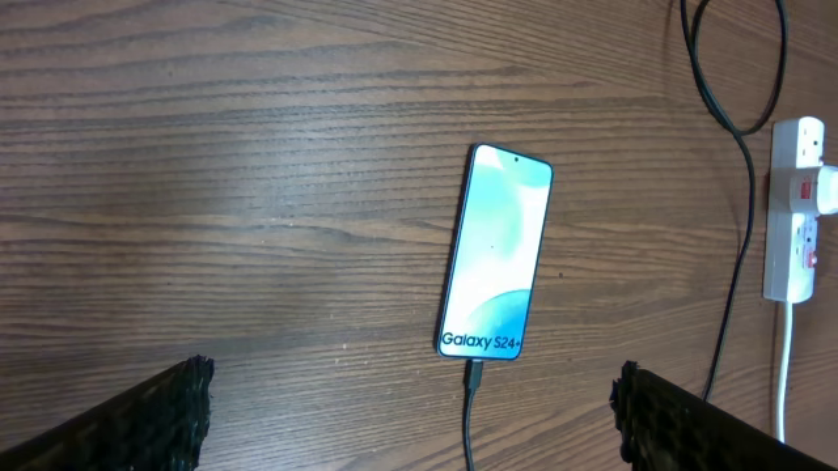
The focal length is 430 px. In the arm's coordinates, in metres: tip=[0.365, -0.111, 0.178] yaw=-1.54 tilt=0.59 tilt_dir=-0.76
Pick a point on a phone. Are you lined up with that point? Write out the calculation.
Phone: pixel (490, 283)
Where the gripper would land: (288, 276)
Offset right in the picture ≈ 0.144 m
Offset up in the picture ≈ -0.011 m
Picture right, in the arm's axes = (cos(yaw), sin(yaw)) = (cos(-1.54), sin(-1.54)) = (0.031, -1.000)
Picture up, in the arm's axes = (-sin(yaw), cos(yaw)) = (1.000, 0.031)
Move = offset right × picture right + offset up × picture up = 0.144 × (0.031, -1.000) + (-0.011) × (1.000, 0.031) = (-0.007, -0.144) m
Goal = tip + move = (0.365, -0.111) + (-0.007, -0.144) = (0.358, -0.255) m
Distance to move = √((-0.007)² + (-0.144)²) = 0.144 m
Lined up (within 0.02 m)? 0.144 ≥ 0.02, so no
